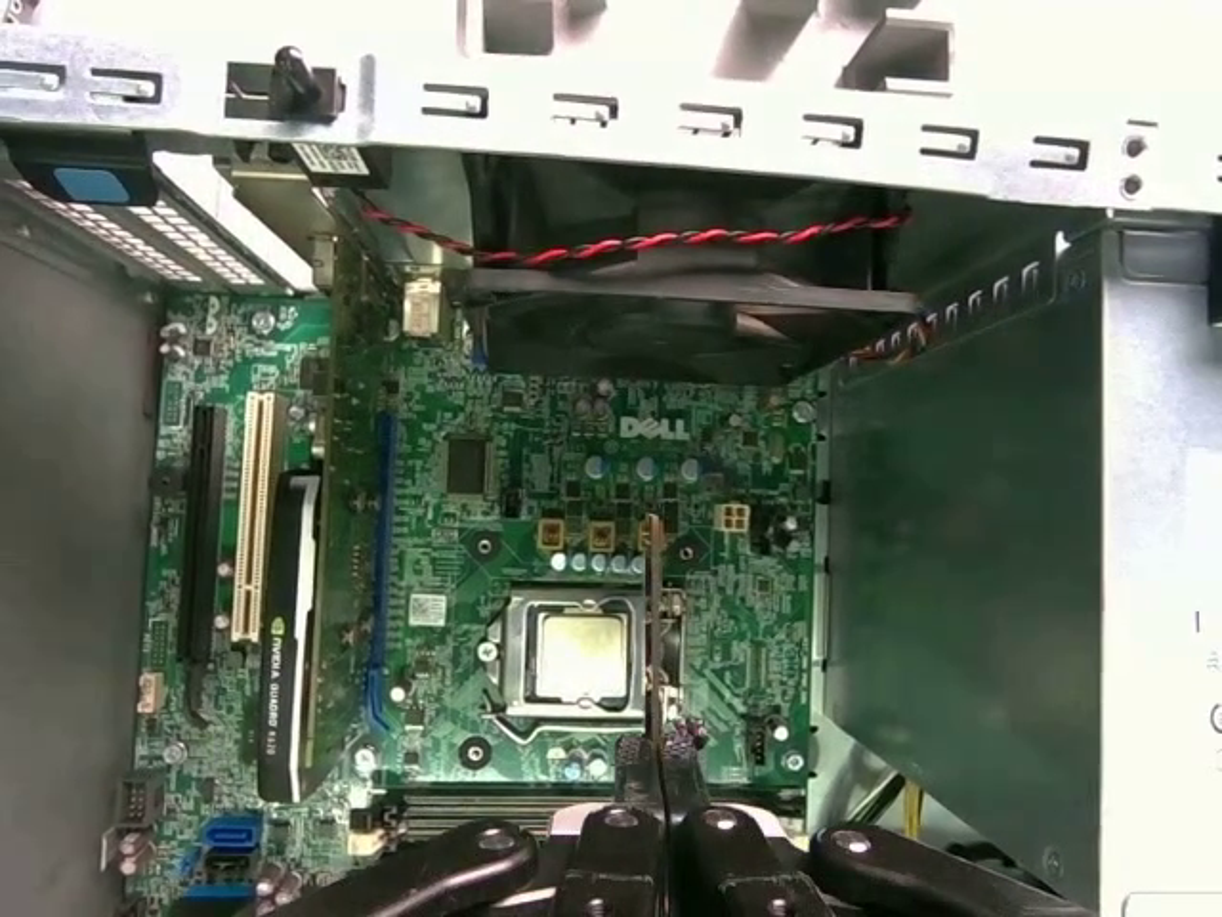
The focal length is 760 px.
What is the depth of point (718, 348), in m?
0.204
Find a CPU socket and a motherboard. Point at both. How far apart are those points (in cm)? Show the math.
CPU socket: at (569, 660), depth ≈ 27.4 cm
Motherboard: at (396, 612), depth ≈ 27.5 cm
Difference in the image plane ≈ 6.6 cm
Depth difference = 27.5 - 27.4 = 0.1 cm
Distance = √(difference in the image plane² + depth difference²) = √(6.6² + 0.1²) = 6.6 cm
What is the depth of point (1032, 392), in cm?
17.4
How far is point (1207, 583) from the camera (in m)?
0.151
